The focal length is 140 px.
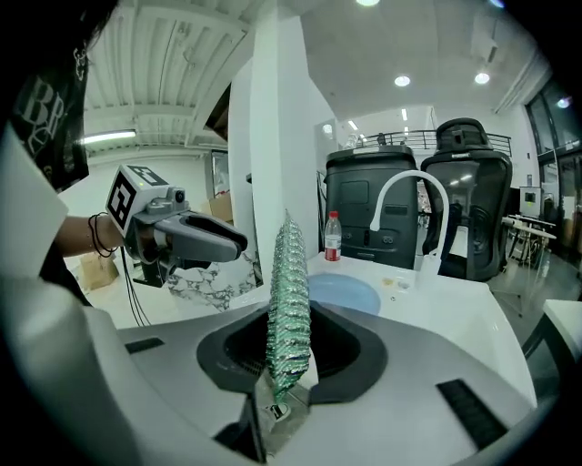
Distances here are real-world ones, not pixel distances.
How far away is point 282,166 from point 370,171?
488 millimetres

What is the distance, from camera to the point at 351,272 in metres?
0.49

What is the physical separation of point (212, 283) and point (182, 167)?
3.88 meters

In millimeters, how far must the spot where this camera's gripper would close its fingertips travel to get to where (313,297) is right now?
342

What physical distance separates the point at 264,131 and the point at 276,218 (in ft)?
1.26

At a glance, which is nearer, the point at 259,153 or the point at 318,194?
the point at 259,153

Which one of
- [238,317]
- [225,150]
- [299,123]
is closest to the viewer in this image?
[238,317]

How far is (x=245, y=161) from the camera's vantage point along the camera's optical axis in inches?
50.88

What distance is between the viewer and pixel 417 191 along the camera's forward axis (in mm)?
577

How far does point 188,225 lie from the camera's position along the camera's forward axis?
142 millimetres

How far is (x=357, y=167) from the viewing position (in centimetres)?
67.6

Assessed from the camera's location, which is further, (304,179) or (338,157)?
(338,157)

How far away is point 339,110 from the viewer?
13.355ft

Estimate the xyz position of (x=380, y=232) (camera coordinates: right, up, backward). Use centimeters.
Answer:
(47.5, 0.9, -67.4)

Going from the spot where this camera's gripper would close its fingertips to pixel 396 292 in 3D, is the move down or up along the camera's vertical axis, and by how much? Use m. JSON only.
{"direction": "down", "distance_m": 0.134}

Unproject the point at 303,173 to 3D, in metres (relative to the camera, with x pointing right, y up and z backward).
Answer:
(0.043, 0.268, -0.573)

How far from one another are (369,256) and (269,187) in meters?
0.65

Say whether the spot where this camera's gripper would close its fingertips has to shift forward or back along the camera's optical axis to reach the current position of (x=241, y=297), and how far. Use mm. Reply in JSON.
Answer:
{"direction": "forward", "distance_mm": 263}

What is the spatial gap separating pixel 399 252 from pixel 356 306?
1.685ft

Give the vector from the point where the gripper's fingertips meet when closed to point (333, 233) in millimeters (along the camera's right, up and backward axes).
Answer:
(159, 56, -407)

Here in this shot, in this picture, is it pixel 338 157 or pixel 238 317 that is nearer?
pixel 238 317

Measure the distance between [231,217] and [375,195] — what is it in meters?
1.36

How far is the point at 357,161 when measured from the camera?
0.67m

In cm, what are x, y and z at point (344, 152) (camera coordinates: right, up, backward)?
(27.0, 43.7, -64.4)

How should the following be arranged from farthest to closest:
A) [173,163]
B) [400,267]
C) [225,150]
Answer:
1. [173,163]
2. [225,150]
3. [400,267]

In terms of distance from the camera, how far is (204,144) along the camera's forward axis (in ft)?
8.37

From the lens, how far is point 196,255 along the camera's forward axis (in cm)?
13.3
